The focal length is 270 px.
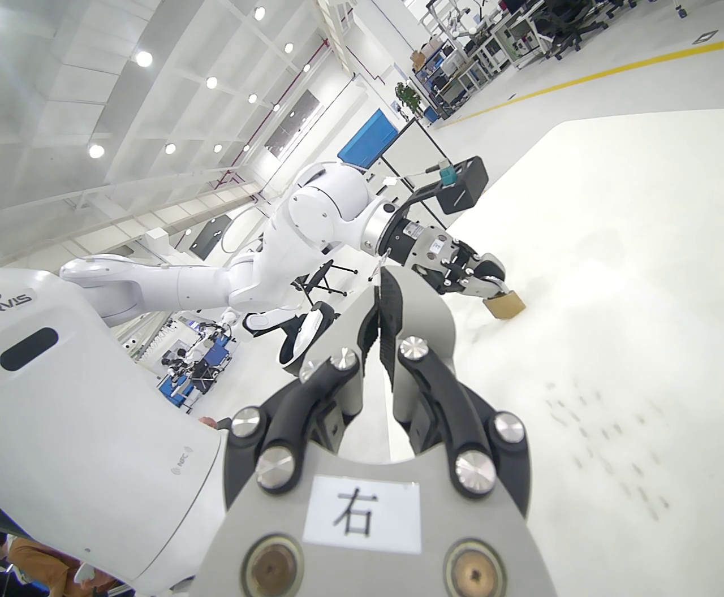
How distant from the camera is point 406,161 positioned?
6.793 feet

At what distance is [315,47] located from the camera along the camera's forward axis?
524.6cm

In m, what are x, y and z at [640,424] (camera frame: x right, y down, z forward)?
(0.191, 0.098, 0.184)

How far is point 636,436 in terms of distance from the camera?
0.597 ft

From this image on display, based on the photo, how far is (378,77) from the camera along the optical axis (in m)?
5.359

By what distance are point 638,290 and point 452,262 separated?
0.584 feet

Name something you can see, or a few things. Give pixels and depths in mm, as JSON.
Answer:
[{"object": "lock", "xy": [505, 305], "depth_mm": 337}]

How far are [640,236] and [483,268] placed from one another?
0.159 meters

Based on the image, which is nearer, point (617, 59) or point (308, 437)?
point (308, 437)

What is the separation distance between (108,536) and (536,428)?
49.2 centimetres

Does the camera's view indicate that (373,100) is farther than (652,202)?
Yes

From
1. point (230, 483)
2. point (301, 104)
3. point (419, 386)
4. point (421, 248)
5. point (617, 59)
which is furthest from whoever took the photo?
point (301, 104)

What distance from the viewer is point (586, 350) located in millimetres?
247

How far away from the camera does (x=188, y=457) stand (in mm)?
358

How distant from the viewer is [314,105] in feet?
18.107

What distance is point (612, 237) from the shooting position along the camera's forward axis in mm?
302

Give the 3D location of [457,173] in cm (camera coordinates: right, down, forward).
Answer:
(8.8, -11.8, 28.0)

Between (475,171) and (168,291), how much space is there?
528 millimetres
